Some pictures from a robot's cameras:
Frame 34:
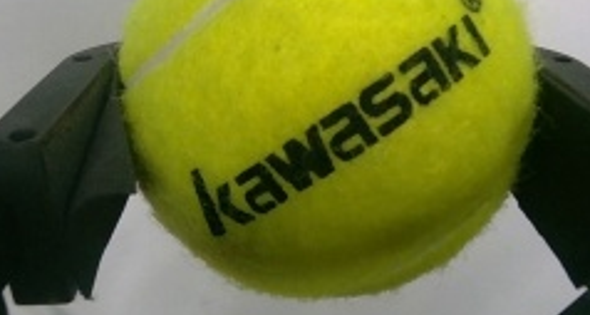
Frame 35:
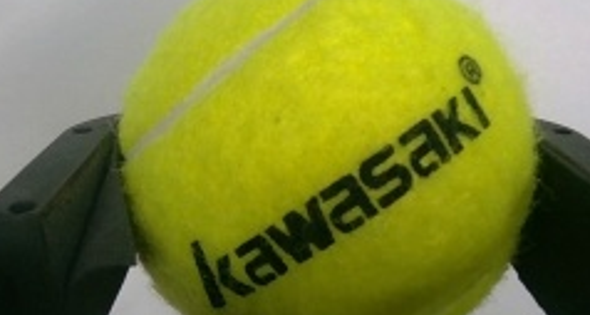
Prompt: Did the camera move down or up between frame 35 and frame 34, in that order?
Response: Down.

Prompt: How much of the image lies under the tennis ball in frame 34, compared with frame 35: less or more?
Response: More.

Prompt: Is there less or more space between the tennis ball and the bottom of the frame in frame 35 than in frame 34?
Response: Less.

